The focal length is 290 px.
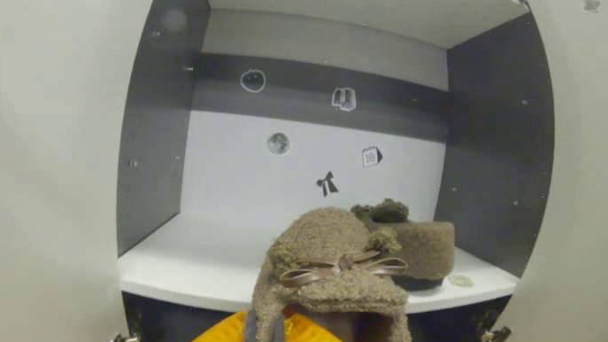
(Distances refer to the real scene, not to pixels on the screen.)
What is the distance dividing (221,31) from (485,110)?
48.2 centimetres

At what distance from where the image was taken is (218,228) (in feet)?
1.44

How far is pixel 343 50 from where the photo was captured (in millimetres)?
449

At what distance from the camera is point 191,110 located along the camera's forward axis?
435mm

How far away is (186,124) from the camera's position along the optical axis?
42.7 cm

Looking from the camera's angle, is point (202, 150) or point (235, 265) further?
point (202, 150)

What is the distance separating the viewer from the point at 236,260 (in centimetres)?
33.7

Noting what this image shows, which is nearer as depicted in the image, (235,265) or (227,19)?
(235,265)

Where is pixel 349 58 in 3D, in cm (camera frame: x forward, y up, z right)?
(45.2, 21.7, 8.4)

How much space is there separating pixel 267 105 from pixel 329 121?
0.348 ft

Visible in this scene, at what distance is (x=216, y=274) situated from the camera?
288mm

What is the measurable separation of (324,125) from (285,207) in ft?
0.55

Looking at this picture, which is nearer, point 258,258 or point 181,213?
point 258,258

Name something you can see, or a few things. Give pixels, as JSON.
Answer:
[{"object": "fuzzy brown slipper", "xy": [331, 270]}]

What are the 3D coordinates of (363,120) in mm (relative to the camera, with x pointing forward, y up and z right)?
(467, 95, 102)

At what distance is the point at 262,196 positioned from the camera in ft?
1.51

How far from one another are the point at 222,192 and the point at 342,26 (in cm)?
39.4

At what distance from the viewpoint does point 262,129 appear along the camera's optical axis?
0.45 meters
